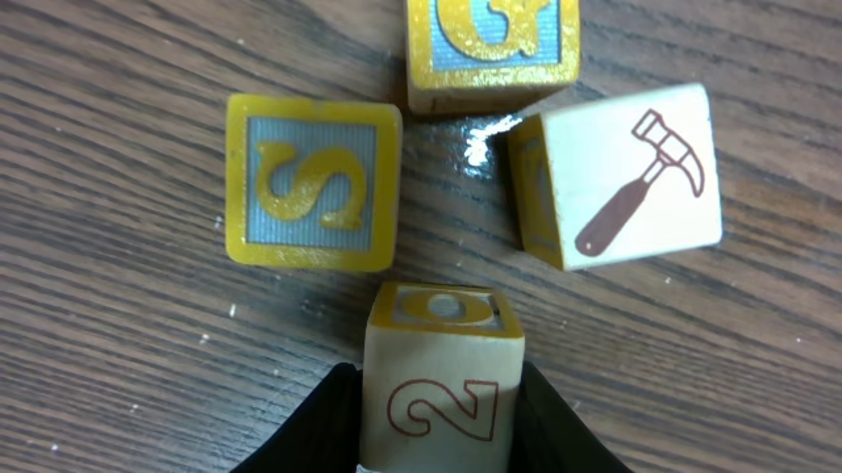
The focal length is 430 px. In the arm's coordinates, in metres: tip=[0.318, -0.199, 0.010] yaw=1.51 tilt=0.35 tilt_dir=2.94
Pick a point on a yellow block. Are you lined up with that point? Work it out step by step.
Yellow block: pixel (442, 361)
Going straight down, the gripper lands at: (417, 388)
Offset right in the image ≈ 0.004 m
Offset up in the image ≈ 0.012 m
Image right, in the arm's axes = (cos(yaw), sin(yaw)) = (cos(1.51), sin(1.51)) = (0.061, 0.998)
Image up, in the arm's axes = (-sin(yaw), cos(yaw)) = (-0.998, 0.061)
Move = offset right * image right + offset up * image up = 0.004 * (0.061, 0.998) + 0.012 * (-0.998, 0.061) = (-0.012, 0.005) m
New position = tip + move = (0.318, -0.199) + (-0.012, 0.005) = (0.306, -0.194) m
Distance to move = sqrt((-0.012)^2 + 0.005^2) = 0.013 m
Lined up (within 0.02 m)? 0.013 < 0.02, so yes
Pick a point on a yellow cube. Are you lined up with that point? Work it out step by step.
Yellow cube: pixel (313, 150)
Going straight down, the gripper lands at: (417, 388)
Offset right in the image ≈ -0.019 m
Offset up in the image ≈ 0.051 m
Image right, in the arm's axes = (cos(yaw), sin(yaw)) = (cos(1.51), sin(1.51)) = (0.061, 0.998)
Image up, in the arm's axes = (-sin(yaw), cos(yaw)) = (-0.998, 0.061)
Move = offset right * image right + offset up * image up = -0.019 * (0.061, 0.998) + 0.051 * (-0.998, 0.061) = (-0.052, -0.016) m
New position = tip + move = (0.318, -0.199) + (-0.052, -0.016) = (0.266, -0.215) m
Distance to move = sqrt((-0.052)^2 + (-0.016)^2) = 0.054 m
Lined up (within 0.02 m)? 0.054 >= 0.02, so no
